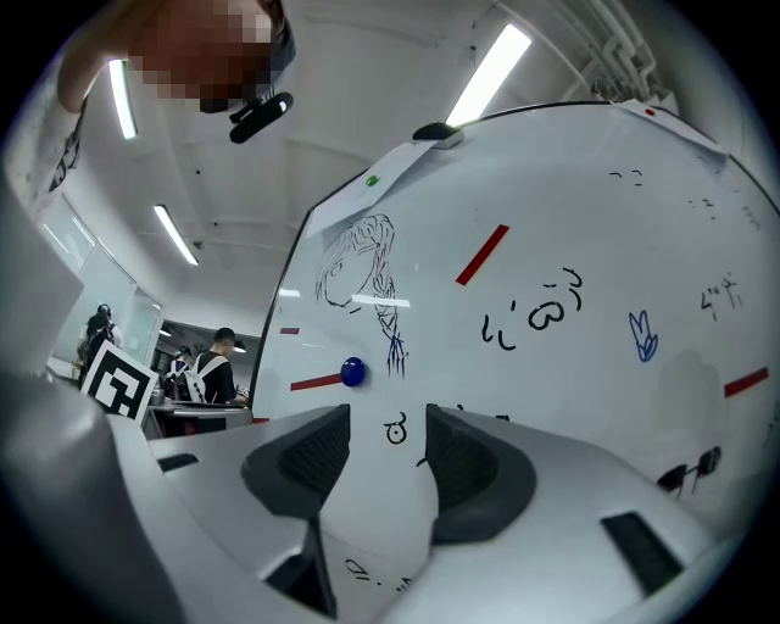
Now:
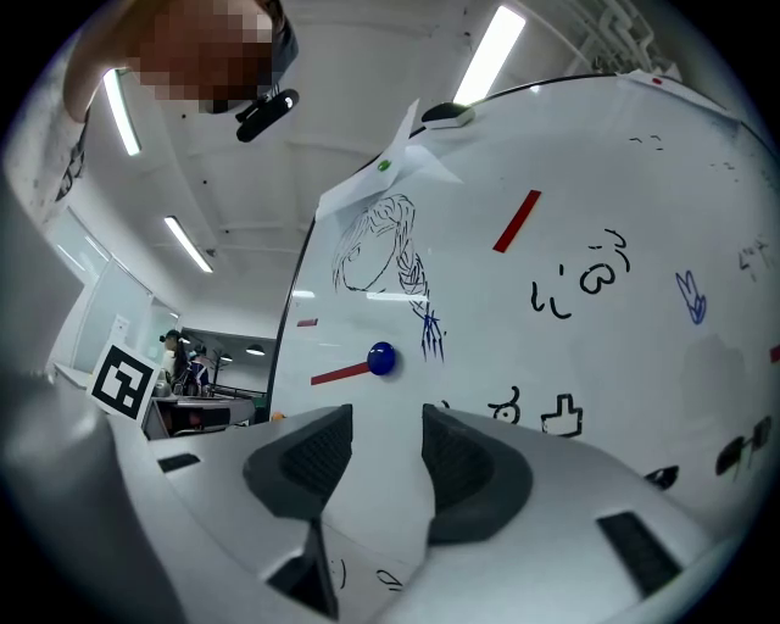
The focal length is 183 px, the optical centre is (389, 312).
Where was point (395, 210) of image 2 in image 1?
[377, 230]
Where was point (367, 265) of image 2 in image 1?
[347, 282]
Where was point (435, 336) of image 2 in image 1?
[399, 356]
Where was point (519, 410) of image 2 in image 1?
hidden
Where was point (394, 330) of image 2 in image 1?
[365, 347]
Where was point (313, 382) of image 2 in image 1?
[293, 387]
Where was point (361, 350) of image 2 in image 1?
[336, 362]
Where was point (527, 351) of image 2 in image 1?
[474, 376]
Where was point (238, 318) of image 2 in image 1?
[221, 314]
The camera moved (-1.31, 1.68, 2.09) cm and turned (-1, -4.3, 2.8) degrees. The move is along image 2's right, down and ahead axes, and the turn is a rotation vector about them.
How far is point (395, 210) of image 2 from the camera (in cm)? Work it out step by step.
Same point in image 1: (377, 230)
Lens distortion: too large to triangulate
Depth ≈ 24.4 cm
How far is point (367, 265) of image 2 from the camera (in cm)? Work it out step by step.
Same point in image 1: (347, 282)
Lens distortion: small
With the camera's turn undone = (347, 282) rotated by (1, 4.3, -2.8) degrees = (360, 281)
Shift in y = 281 - 265 = 16 px
Pixels from centre = 281 - 312 = -31 px
Depth = (focal length × move down - pixels from centre × move ahead) / shift = (183 × 1.68 - (-31) × 2.09) / 16 = (307.44 - (-64.79)) / 16 = 372.23 / 16 = 23.3 cm
